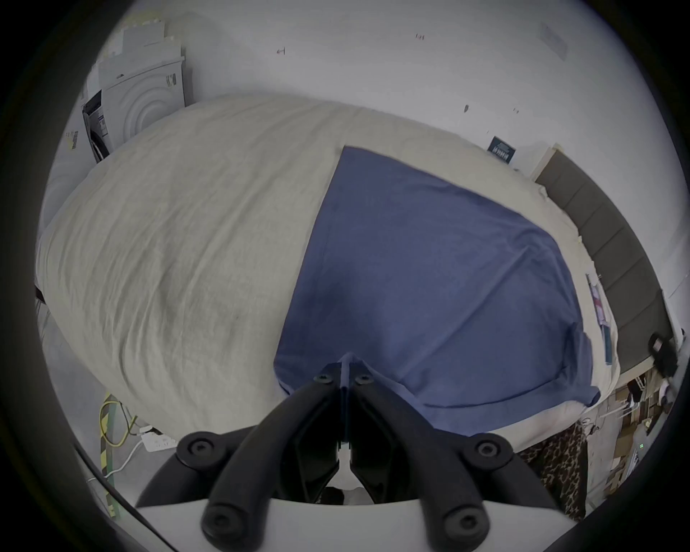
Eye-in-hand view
The surface at 231,368 sits 140 mm from the camera.
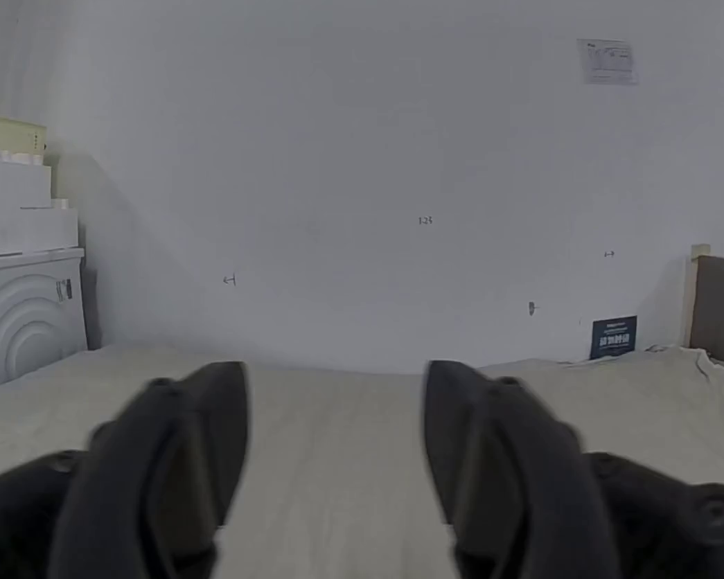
The surface at 285,446 sits 776 mm from the camera.
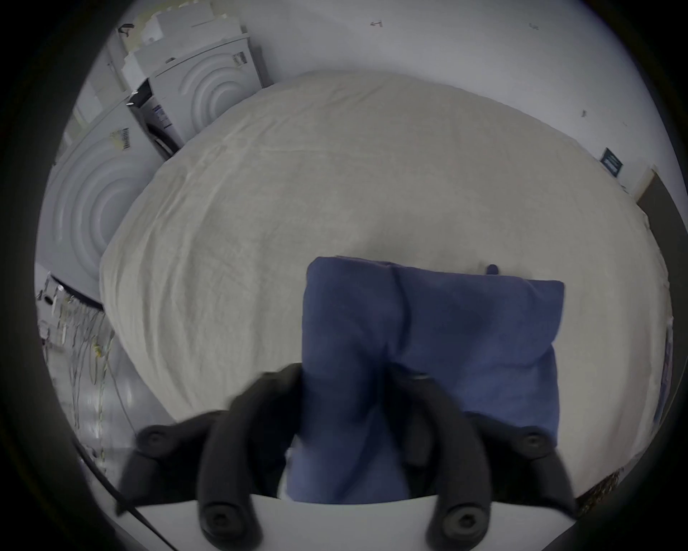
The surface at 426,359 sits 138 mm from the camera.
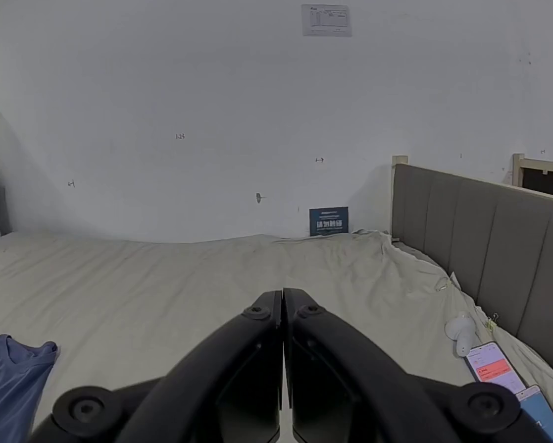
The surface at 146,137 sits 1139 mm from the camera.
